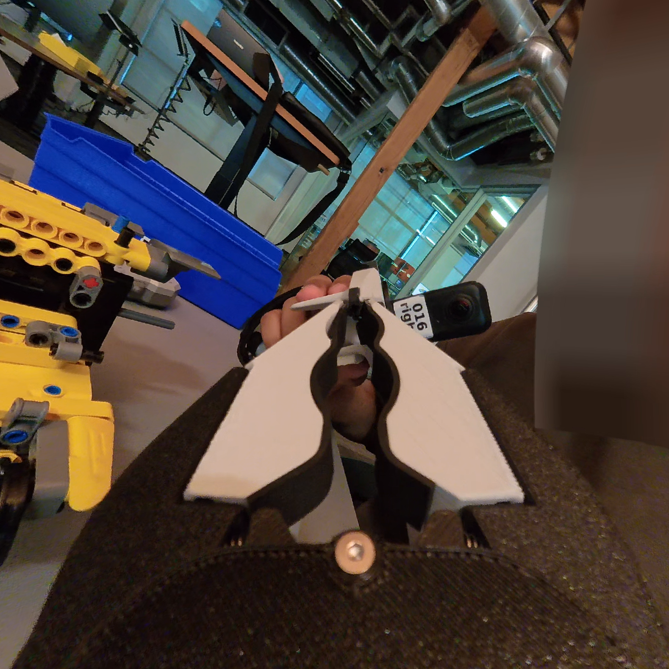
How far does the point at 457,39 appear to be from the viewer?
249.0 cm

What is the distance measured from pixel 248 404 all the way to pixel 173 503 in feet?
0.086

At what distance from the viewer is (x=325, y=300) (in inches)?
7.89

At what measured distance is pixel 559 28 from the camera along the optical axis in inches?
95.15

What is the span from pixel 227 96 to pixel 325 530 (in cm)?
198.4

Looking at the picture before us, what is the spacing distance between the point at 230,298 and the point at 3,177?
0.320m

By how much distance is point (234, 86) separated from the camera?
4.828ft

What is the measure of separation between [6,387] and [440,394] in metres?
0.145

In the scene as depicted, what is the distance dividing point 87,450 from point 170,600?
98 millimetres

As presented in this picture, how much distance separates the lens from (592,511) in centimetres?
5.8

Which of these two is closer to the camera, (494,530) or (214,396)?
(494,530)

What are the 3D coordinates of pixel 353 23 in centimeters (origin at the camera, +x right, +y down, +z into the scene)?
(22.7, -329.3, 362.3)

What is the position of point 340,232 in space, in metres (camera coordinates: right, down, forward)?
(0.066, -0.857, 2.872)

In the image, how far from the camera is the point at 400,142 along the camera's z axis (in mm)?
2688

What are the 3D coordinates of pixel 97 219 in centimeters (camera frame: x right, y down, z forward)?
(-10.6, -5.2, 16.5)

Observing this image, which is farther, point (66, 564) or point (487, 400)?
point (487, 400)

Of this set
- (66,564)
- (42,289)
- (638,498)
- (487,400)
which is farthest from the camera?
(638,498)

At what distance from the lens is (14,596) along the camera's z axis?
0.140 m

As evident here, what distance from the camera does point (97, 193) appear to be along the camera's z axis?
401mm

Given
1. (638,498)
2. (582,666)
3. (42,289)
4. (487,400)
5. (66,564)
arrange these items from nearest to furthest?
(582,666), (66,564), (487,400), (42,289), (638,498)

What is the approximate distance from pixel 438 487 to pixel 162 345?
0.334 meters

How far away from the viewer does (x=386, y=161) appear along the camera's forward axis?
8.945 feet
